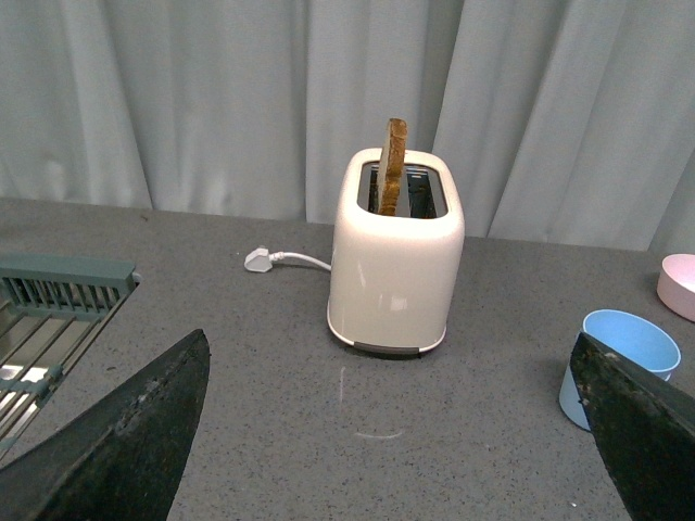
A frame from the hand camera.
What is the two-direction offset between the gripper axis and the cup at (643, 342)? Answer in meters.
The in-plane displacement from the gripper axis to the cup at (643, 342) amounts to 0.276 meters to the right and 0.204 meters down.

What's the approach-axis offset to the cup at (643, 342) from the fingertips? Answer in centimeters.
24.3 centimeters from the fingertips.

